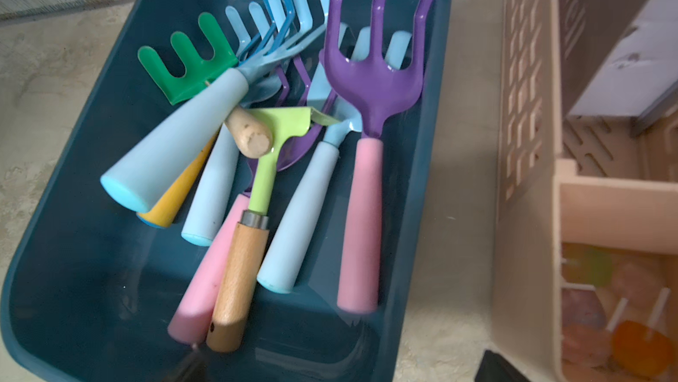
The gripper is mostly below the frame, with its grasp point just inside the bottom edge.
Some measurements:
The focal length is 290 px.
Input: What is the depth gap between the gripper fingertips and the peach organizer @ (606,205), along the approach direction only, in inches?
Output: 1.5 in
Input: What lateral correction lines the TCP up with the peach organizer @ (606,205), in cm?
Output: right by 10.0 cm
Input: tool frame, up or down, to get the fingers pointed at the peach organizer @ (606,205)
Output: up
